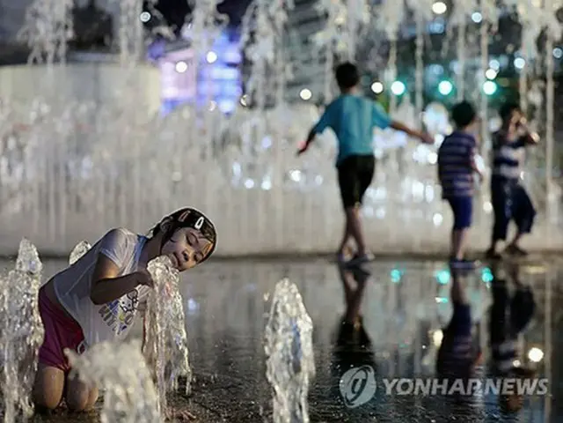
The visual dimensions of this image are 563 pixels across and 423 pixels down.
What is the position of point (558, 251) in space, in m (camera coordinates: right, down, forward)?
(2.56, 0.37, 16.59)

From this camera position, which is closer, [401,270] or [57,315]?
[57,315]

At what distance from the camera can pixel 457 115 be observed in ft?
44.6

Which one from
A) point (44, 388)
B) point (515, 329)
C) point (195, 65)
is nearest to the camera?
point (44, 388)

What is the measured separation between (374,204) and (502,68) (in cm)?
4311

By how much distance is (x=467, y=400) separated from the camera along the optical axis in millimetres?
5840

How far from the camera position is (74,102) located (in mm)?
22753

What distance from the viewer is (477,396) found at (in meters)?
5.94

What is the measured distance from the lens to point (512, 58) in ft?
213

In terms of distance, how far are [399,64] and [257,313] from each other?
58659 mm

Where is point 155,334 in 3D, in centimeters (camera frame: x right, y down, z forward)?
(-41, 40, 583)

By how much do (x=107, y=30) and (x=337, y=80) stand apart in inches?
498

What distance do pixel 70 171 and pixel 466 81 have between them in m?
45.8

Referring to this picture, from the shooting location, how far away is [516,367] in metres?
6.79

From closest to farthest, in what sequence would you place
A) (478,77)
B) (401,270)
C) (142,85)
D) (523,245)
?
(401,270) → (523,245) → (142,85) → (478,77)

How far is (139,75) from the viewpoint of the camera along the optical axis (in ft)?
79.8

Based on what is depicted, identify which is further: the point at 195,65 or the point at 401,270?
the point at 195,65

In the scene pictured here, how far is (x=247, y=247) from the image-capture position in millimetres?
15821

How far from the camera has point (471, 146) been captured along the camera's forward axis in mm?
13662

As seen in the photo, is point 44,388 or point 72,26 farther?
point 72,26

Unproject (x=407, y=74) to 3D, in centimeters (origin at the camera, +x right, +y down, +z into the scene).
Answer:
(483, -524, 6854)

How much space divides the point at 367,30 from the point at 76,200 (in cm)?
2371

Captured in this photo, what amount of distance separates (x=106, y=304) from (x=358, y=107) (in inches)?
333
